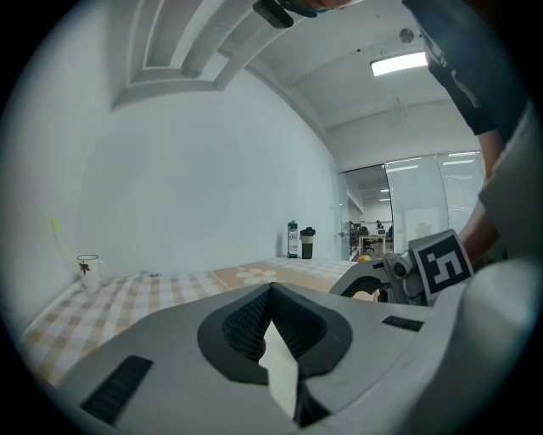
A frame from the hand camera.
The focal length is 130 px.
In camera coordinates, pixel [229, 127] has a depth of 26.2 inches.
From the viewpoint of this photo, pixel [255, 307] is 3.1 inches away.
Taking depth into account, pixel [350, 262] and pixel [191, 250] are 34.0 inches apart.
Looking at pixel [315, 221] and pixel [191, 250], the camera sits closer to pixel [191, 250].
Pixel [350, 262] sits 26.9 inches from the camera.
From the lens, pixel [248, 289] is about 3.7 inches away.
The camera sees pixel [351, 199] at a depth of 129.7 inches.
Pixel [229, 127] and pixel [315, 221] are 46.5 inches apart.
